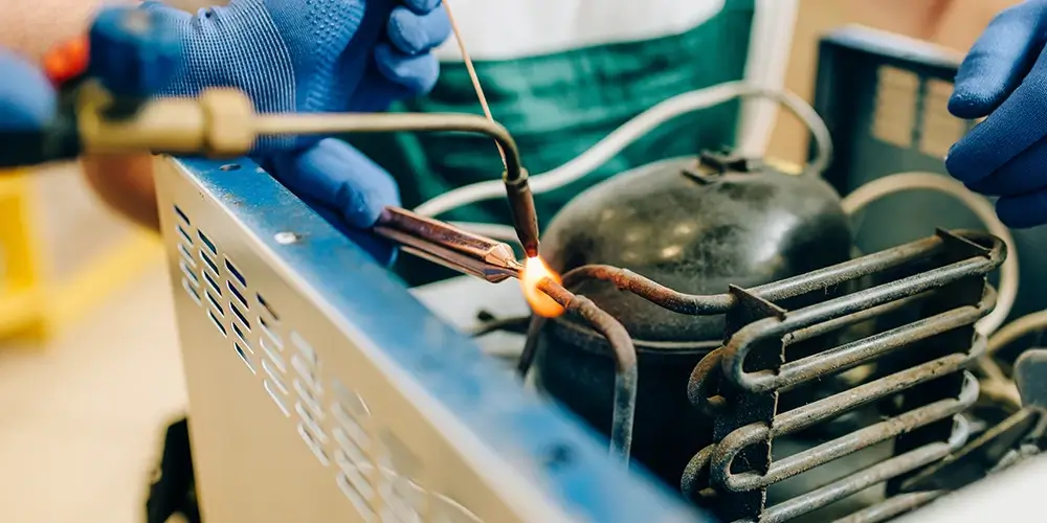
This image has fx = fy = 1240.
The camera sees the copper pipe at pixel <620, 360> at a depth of 67 cm.
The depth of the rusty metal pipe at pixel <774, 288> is 67 cm.
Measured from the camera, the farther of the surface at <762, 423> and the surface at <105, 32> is the surface at <762, 423>.
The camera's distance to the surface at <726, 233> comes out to 79 cm.
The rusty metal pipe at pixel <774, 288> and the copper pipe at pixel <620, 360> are 9 cm apart.
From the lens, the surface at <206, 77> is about 73 cm away.
